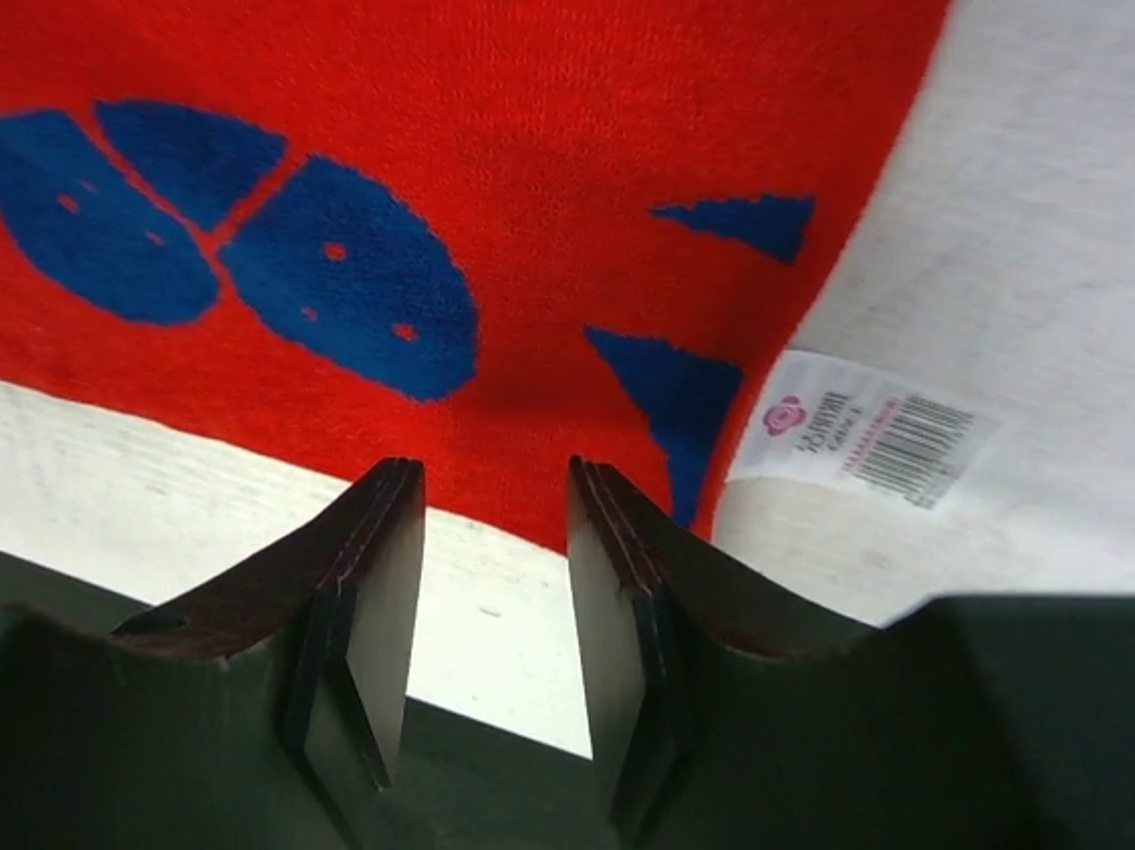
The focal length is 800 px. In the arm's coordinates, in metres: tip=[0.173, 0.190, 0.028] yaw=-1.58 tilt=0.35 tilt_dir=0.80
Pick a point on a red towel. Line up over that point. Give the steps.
Red towel: at (480, 180)
Going straight down, the gripper lands at: (513, 381)
Gap right in the picture ≈ -0.007 m
Gap up in the picture ≈ 0.045 m
Picture right, in the arm's axes = (cos(yaw), sin(yaw)) = (cos(-1.58), sin(-1.58)) = (-0.009, -1.000)
Picture up, in the arm's axes = (-sin(yaw), cos(yaw)) = (1.000, -0.009)
Move = gap right × picture right + gap up × picture up = -0.007 × (-0.009, -1.000) + 0.045 × (1.000, -0.009) = (0.045, 0.007) m
New position = tip + move = (0.173, 0.190) + (0.045, 0.007) = (0.218, 0.197) m
Length of the move = √(0.045² + 0.007²) = 0.046 m
Lined up before the move (within 0.02 m)? 0.046 ≥ 0.02, so no
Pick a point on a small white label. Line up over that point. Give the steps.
Small white label: at (843, 426)
Going straight down, the gripper lands at: (513, 381)
Gap right in the picture ≈ 0.067 m
Gap up in the picture ≈ 0.003 m
Picture right, in the arm's axes = (cos(yaw), sin(yaw)) = (cos(-1.58), sin(-1.58)) = (-0.009, -1.000)
Picture up, in the arm's axes = (-sin(yaw), cos(yaw)) = (1.000, -0.009)
Move = gap right × picture right + gap up × picture up = 0.067 × (-0.009, -1.000) + 0.003 × (1.000, -0.009) = (0.002, -0.067) m
New position = tip + move = (0.173, 0.190) + (0.002, -0.067) = (0.175, 0.123) m
Length of the move = √(0.002² + (-0.067)²) = 0.067 m
Lined up before the move (within 0.02 m)? 0.067 ≥ 0.02, so no
